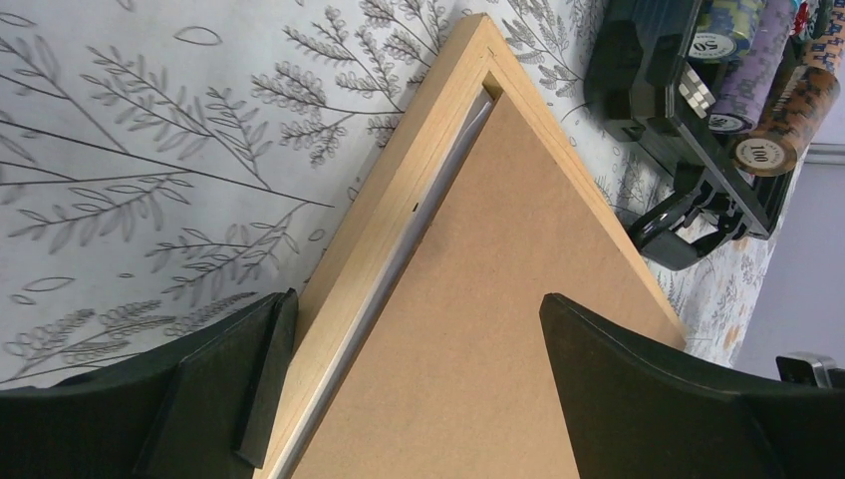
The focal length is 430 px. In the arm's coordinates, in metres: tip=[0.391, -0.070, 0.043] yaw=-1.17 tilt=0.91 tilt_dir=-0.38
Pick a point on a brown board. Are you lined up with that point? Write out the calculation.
Brown board: pixel (444, 409)
Where the gripper would land if lowered straight down: (380, 281)
Offset right in the image: about 0.041 m
Offset up in the image: about -0.082 m
Image right, in the arm's axes = (cos(yaw), sin(yaw)) = (cos(-1.17), sin(-1.17)) = (0.390, -0.921)
Image up, in the arm's axes = (-sin(yaw), cos(yaw)) = (0.921, 0.390)
Move = offset right * image right + offset up * image up = 0.041 * (0.390, -0.921) + (-0.082) * (0.921, 0.390) = (-0.060, -0.070) m
Goal = tip + move = (0.391, -0.070) + (-0.060, -0.070) = (0.331, -0.140) m
Length of the move = sqrt((-0.060)^2 + (-0.070)^2) = 0.092 m
Lined up (within 0.02 m)? 0.092 >= 0.02, so no
